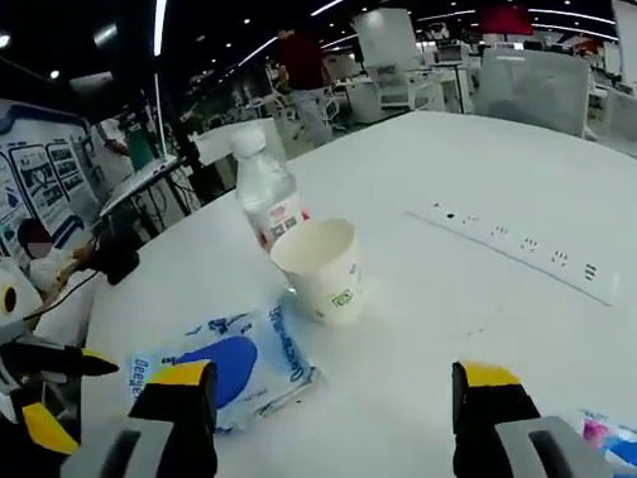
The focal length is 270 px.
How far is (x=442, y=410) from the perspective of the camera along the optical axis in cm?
15.2

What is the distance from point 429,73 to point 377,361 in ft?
12.701

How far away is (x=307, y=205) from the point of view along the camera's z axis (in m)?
0.476

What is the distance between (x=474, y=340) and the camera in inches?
7.41

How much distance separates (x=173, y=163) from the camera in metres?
0.642

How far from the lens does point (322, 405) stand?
18.5 cm

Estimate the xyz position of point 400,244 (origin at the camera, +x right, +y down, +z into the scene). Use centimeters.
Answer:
(10.1, 0.7, 32.0)

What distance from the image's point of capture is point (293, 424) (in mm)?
177

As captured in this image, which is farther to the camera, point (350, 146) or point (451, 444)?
point (350, 146)

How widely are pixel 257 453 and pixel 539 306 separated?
283mm

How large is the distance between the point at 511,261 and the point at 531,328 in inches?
3.57

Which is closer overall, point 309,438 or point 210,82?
point 309,438

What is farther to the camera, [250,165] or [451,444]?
[250,165]

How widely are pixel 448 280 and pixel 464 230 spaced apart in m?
0.090

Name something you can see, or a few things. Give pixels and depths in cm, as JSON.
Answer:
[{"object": "cup", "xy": [325, 269], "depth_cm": 20.2}]

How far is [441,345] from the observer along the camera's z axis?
0.645 ft

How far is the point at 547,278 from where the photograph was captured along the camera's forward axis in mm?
202

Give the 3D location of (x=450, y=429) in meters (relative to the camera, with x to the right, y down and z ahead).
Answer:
(0.093, 0.135, 0.138)
